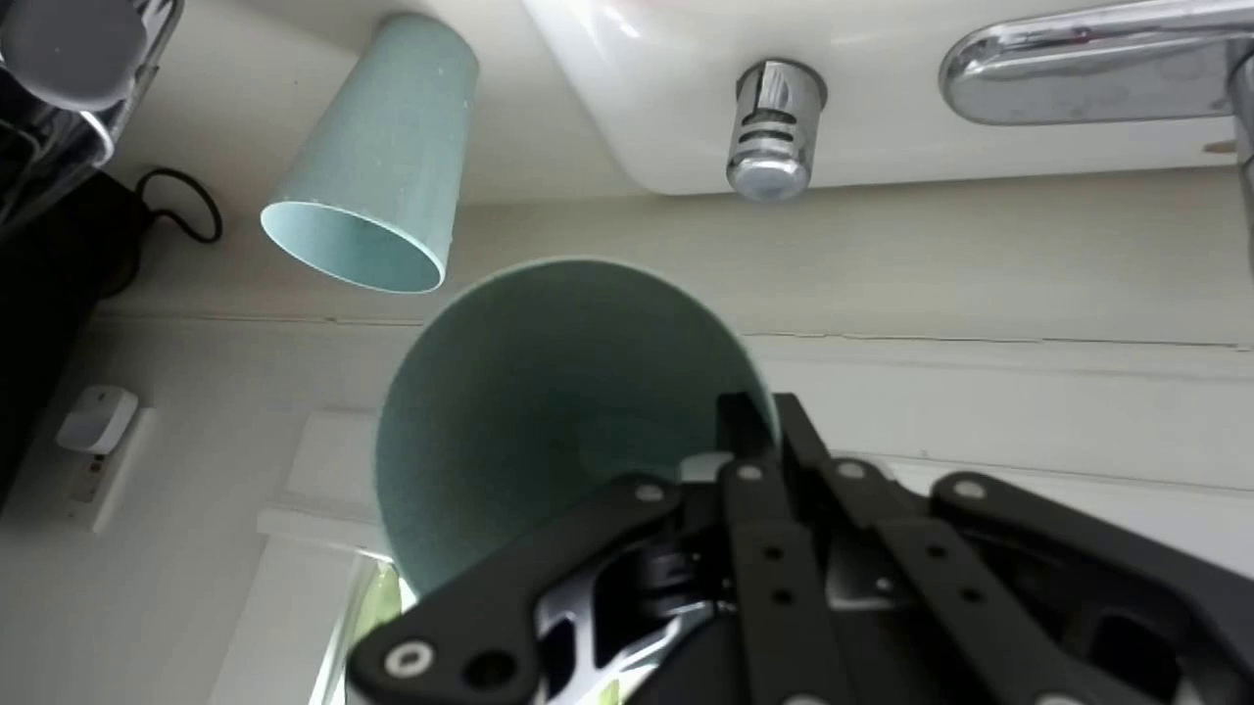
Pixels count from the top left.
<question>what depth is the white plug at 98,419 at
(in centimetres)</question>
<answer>Approx. 64.5 cm</answer>
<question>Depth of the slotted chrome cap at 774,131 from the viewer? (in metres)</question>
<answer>Approx. 0.337 m</answer>
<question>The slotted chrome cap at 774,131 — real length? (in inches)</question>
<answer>Approx. 2.6 in</answer>
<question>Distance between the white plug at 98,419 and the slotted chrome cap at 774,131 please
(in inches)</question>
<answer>Approx. 25.5 in</answer>
